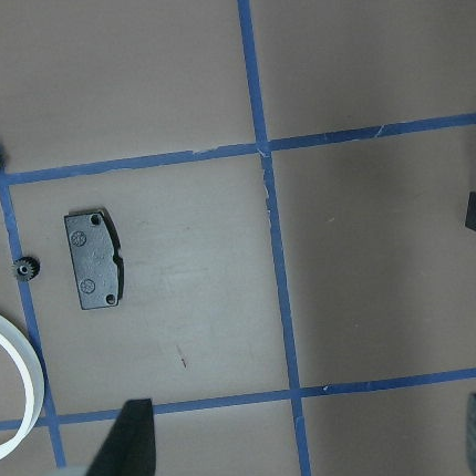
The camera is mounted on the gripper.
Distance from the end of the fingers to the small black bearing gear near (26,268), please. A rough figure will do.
15 in, roughly.
